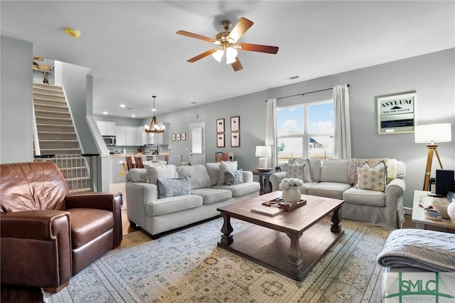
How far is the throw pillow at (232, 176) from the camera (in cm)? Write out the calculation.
Opposite edges: (224, 177), (243, 177)
Actual size: about 34.8 cm
Apparent size = 243 - 224 = 19 px
Focal length: about 210 px
Distance = focal length * actual size / apparent size = 210 * 34.8 / 19 = 384.6 cm
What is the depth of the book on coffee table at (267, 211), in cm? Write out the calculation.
Opposite edges: (251, 208), (281, 212)
Actual size: about 33.2 cm
Apparent size = sqrt((281 - 251)^2 + (212 - 208)^2) = 30 px
Distance = focal length * actual size / apparent size = 210 * 33.2 / 30 = 232.4 cm
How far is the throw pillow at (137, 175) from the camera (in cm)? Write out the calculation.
Opposite edges: (126, 175), (147, 175)
Actual size: about 30.6 cm
Apparent size = 147 - 126 = 21 px
Distance = focal length * actual size / apparent size = 210 * 30.6 / 21 = 306.0 cm
